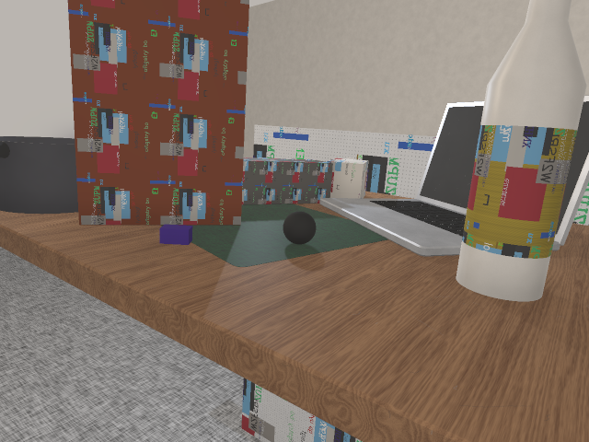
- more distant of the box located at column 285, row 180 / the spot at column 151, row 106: box located at column 285, row 180
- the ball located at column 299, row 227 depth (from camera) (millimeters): 472
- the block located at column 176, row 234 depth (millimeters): 458
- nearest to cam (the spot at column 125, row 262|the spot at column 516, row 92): spot at column 516, row 92
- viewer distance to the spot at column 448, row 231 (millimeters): 564
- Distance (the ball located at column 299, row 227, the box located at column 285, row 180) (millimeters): 280
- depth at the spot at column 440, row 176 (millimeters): 788
